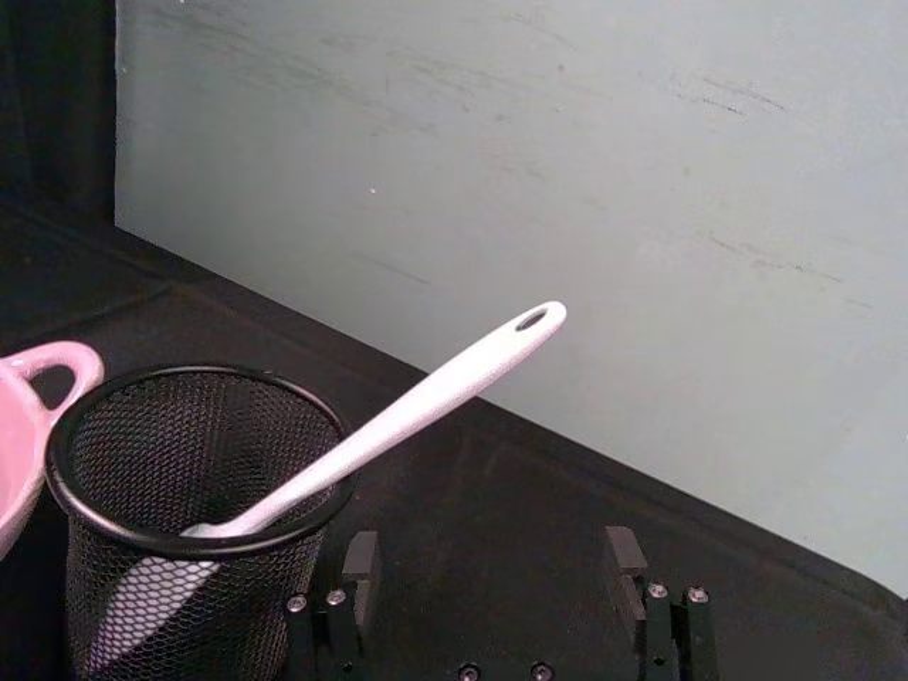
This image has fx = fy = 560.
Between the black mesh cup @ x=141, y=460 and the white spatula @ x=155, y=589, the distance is 6.2 cm.
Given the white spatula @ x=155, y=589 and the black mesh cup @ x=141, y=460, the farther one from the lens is the black mesh cup.
